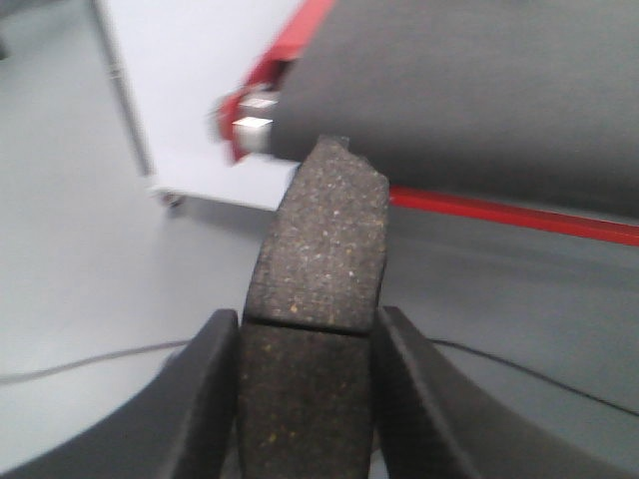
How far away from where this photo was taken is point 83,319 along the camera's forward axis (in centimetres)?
127.4

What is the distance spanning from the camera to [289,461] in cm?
10.5

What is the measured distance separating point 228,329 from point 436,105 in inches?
21.58

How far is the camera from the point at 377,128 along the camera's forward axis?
590 millimetres

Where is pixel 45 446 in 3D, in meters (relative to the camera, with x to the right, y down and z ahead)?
(-0.565, 0.494, 1.067)

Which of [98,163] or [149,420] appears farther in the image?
[98,163]

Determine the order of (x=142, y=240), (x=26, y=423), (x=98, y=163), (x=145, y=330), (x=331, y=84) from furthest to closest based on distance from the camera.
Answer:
(x=98, y=163)
(x=142, y=240)
(x=145, y=330)
(x=26, y=423)
(x=331, y=84)

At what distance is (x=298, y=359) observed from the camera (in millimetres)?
110

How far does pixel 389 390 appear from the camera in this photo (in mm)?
103

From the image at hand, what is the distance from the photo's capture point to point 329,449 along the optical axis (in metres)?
0.105

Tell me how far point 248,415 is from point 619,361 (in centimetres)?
131.9

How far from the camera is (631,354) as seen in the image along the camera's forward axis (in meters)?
1.167

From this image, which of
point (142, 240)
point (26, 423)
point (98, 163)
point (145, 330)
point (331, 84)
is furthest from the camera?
point (98, 163)

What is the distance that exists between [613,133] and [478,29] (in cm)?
21.1

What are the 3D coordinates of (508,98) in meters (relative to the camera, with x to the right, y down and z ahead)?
(0.246, -0.146, 0.607)

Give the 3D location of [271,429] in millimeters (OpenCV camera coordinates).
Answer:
(-8, 46, 106)

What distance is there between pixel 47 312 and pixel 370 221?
136.2 cm

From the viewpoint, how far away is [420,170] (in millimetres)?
562

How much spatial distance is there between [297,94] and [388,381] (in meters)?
0.575

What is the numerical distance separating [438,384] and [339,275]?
0.136 feet

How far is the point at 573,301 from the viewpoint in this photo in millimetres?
1266

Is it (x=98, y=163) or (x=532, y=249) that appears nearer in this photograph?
(x=532, y=249)

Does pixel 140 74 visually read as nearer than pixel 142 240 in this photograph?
Yes
